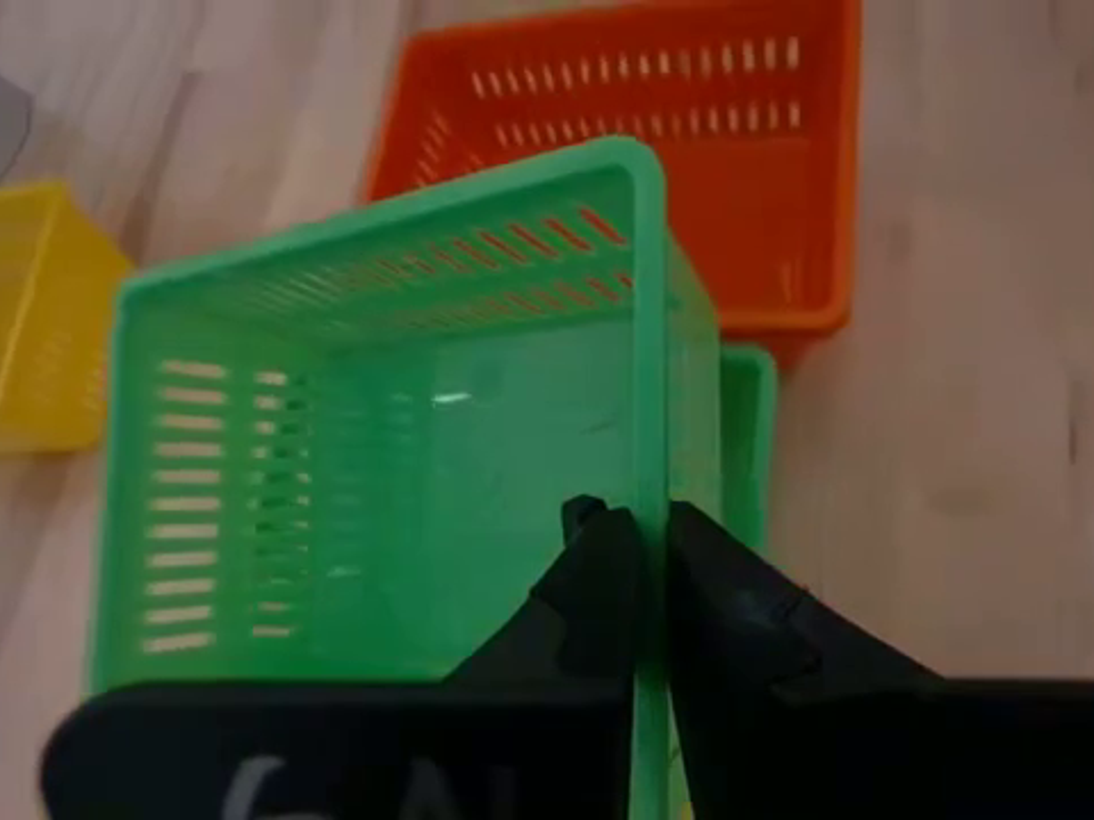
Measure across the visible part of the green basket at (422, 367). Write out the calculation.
Actual size ~ 13.9 cm
Opposite edges: (103, 530), (717, 349)
Size in pixels = sqrt((717 - 103)**2 + (530 - 349)**2) = 640 px
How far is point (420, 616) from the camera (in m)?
0.175
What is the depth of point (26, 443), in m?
0.310
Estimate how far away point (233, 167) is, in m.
0.359
